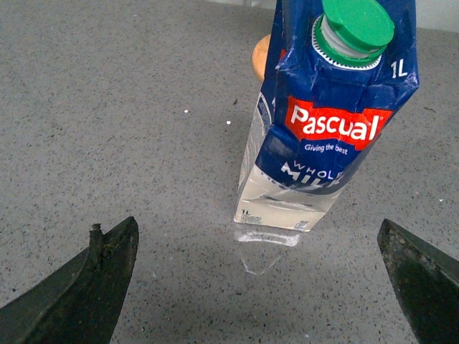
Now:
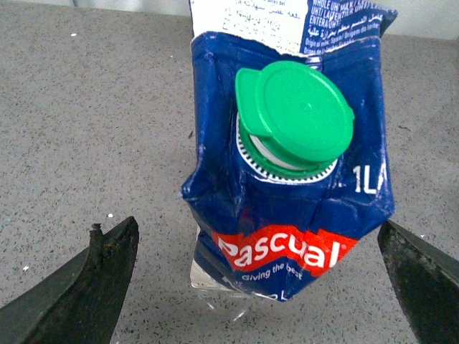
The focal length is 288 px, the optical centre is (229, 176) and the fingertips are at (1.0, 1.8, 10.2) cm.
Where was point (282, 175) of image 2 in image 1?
[343, 62]
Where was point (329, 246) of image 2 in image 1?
[370, 120]
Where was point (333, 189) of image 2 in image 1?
[376, 79]
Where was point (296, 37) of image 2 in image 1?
out of view
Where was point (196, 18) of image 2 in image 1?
out of view
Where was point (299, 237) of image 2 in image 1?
[348, 119]
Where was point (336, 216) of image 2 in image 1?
[377, 96]
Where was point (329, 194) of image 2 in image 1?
[373, 82]
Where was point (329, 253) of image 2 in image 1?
[370, 125]
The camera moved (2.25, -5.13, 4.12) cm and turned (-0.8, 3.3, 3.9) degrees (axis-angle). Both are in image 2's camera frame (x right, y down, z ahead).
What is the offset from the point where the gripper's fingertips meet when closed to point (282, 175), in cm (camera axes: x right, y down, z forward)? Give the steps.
In image 1: (343, 62)
Lens distortion: small
Corrected for the turn = (343, 62) rotated by (0.8, -3.3, -3.9) degrees = (317, 53)
Shift in y = 53 - 175 = -122 px
Pixels from centre = 53 - 176 = -123 px
Depth = (focal length · move down - pixels from centre · move ahead) / shift = (288 · (-5.13) - (-123) · 4.12) / (-122) = (-1477.44 - (-506.76)) / (-122) = -970.68 / (-122) = 8.0 cm
Right of the camera = (x - centre x) · depth / focal length = (282 - 229) · 8.0 / 288 = 1.5 cm
Down from the camera = (y - centre y) · depth / focal length = (175 - 176) · 8.0 / 288 = 0.0 cm
From the fingertips = (right, down, depth) - fingertips = (1.5, 0.0, 8.0) - (1.0, 1.8, 10.2) = (0.5, -1.8, -2.2) cm
Is that point where the fingertips would close? no
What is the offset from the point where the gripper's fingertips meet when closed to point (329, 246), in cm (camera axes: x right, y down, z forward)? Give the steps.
In image 1: (370, 120)
Lens distortion: small
Corrected for the turn = (370, 120) rotated by (0.8, -3.3, -3.9) degrees = (346, 109)
Shift in y = 109 - 246 = -137 px
Pixels from centre = 109 - 176 = -67 px
Depth = (focal length · move down - pixels from centre · move ahead) / shift = (288 · (-5.13) - (-67) · 4.12) / (-137) = (-1477.44 - (-276.04)) / (-137) = -1201.4 / (-137) = 8.8 cm
Right of the camera = (x - centre x) · depth / focal length = (329 - 229) · 8.8 / 288 = 3.1 cm
Down from the camera = (y - centre y) · depth / focal length = (246 - 176) · 8.8 / 288 = 2.1 cm
From the fingertips = (right, down, depth) - fingertips = (3.1, 2.1, 8.8) - (1.0, 1.8, 10.2) = (2.1, 0.3, -1.4) cm
Is that point where the fingertips would close? maybe
